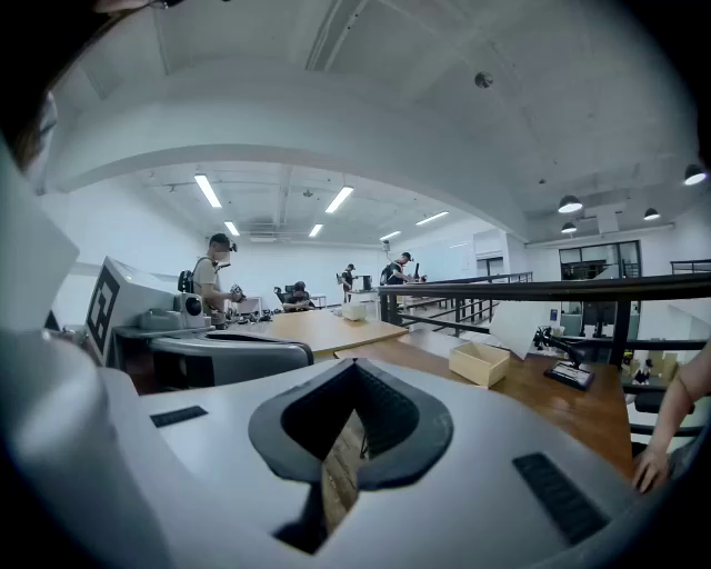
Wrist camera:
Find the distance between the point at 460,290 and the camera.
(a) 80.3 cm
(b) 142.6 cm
a
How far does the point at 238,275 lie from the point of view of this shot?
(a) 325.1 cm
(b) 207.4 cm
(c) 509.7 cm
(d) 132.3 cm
c
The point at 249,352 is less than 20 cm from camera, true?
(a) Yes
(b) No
a
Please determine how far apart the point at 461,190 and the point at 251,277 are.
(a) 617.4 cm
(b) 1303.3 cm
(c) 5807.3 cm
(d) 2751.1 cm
a
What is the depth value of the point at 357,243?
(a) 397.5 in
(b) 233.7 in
b
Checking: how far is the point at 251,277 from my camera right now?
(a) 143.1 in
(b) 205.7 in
b
